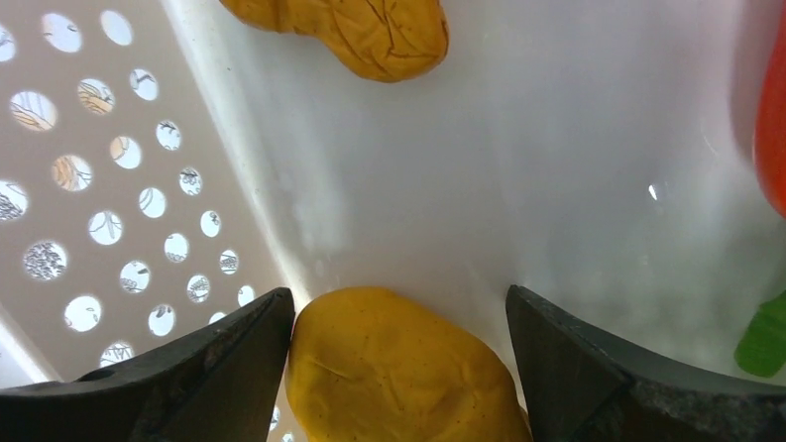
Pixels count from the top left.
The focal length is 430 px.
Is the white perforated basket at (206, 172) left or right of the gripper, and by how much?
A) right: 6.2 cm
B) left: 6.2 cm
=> B) left: 6.2 cm
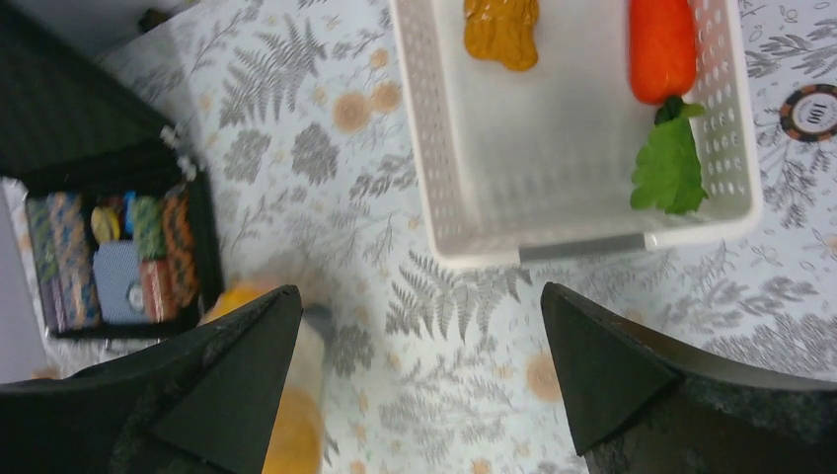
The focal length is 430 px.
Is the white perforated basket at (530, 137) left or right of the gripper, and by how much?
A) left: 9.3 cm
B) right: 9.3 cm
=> B) right: 9.3 cm
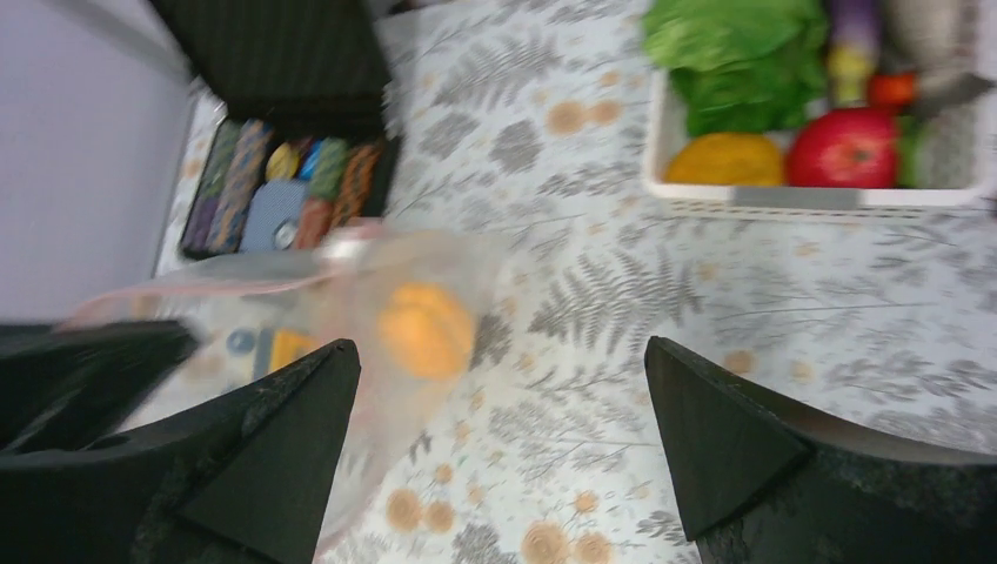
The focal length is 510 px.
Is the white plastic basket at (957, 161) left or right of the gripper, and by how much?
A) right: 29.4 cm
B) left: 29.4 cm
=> A) right: 29.4 cm
